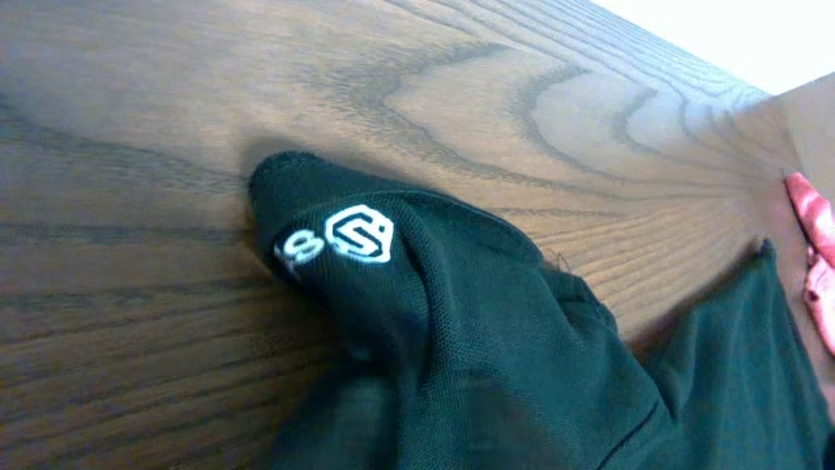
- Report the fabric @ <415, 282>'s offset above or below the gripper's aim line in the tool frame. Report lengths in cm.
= up 1.1
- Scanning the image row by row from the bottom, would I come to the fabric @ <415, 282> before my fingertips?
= no
